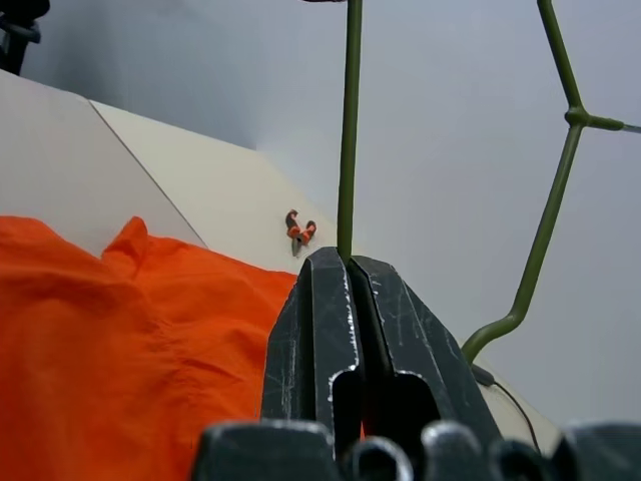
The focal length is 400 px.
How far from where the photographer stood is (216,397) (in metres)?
0.239

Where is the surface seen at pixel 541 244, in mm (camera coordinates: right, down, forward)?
(69, 1, 120)

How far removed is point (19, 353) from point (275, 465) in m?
0.231

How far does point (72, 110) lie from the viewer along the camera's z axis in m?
0.527

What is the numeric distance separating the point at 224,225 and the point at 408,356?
1.487 ft

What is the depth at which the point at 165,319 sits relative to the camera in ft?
0.911

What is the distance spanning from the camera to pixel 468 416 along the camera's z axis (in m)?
0.056

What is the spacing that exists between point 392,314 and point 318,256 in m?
0.022

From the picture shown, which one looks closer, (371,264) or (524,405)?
(371,264)

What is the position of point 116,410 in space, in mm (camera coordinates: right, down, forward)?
(-108, 93, 211)

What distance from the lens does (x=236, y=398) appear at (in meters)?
0.245

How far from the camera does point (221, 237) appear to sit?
46.7 centimetres

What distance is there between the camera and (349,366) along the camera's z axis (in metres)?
0.058

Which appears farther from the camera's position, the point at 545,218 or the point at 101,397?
the point at 101,397

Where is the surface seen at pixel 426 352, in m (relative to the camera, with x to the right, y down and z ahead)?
(0.017, 0.018, 0.062)

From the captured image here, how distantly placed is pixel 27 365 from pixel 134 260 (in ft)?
0.423

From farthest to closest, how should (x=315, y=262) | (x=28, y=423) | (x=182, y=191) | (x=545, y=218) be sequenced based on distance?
(x=182, y=191)
(x=28, y=423)
(x=545, y=218)
(x=315, y=262)

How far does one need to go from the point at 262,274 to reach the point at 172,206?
15.0 centimetres

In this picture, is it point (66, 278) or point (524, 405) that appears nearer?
point (66, 278)

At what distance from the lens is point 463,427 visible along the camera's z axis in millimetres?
55

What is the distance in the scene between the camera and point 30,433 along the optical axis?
0.604 feet

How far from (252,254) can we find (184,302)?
18.0 centimetres

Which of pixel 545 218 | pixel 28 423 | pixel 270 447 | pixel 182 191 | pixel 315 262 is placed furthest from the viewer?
pixel 182 191
